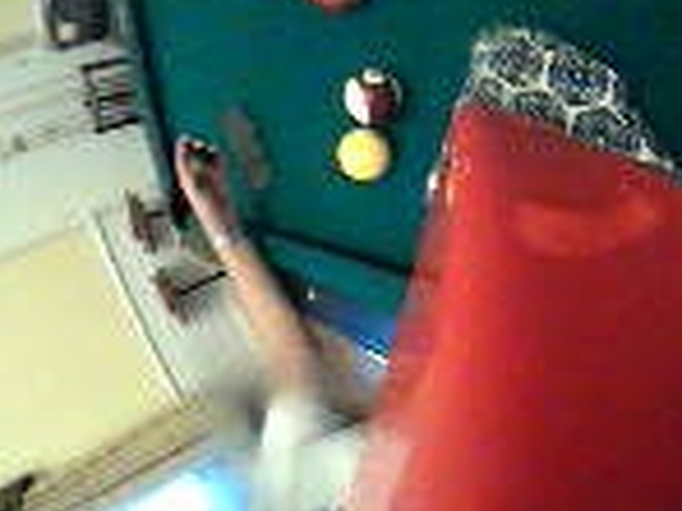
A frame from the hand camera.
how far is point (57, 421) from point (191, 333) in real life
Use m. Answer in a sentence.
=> I get 1.17 m.
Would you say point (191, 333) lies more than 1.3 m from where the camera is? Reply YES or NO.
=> YES.
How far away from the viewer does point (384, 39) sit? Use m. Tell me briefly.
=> Close to 0.34 m.
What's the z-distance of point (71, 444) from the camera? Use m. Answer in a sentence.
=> That's 1.82 m.
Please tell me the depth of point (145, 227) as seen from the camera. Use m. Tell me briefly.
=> Roughly 2.18 m from the viewpoint.
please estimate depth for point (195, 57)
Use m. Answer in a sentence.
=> It's 0.62 m away.
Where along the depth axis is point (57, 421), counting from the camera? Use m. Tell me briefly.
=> About 1.81 m.
